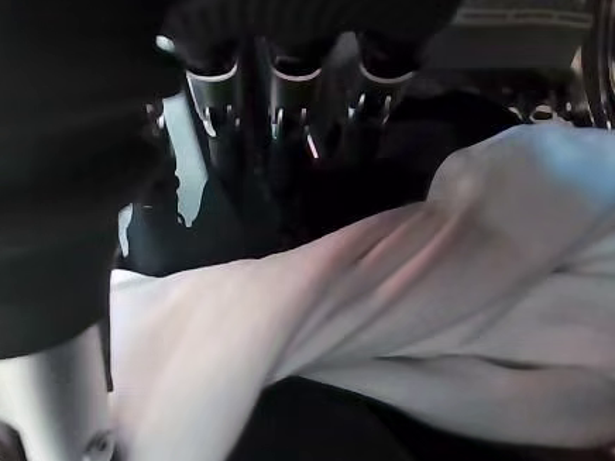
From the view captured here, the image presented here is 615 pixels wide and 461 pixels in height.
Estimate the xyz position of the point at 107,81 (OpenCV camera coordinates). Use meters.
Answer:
(-0.023, -0.017, 0.052)

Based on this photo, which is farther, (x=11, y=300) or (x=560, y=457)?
(x=560, y=457)

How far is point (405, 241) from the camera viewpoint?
11.8 cm

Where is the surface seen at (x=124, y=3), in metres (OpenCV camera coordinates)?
(-0.020, -0.025, 0.050)

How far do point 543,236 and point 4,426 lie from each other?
5.21 inches

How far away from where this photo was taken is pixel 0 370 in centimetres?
5.9

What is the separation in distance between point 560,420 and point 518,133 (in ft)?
0.258

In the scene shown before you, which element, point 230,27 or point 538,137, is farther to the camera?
point 538,137

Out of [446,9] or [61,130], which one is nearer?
[61,130]

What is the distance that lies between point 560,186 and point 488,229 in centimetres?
2.4

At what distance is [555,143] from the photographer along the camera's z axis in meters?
0.139

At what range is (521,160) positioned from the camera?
0.446 ft

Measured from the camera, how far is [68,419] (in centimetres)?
6.7

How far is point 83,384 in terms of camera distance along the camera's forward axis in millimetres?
68

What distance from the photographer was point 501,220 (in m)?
0.129

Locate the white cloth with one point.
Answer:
(436, 313)

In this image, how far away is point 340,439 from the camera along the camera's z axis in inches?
4.99

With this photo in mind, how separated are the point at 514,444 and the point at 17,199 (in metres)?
0.129
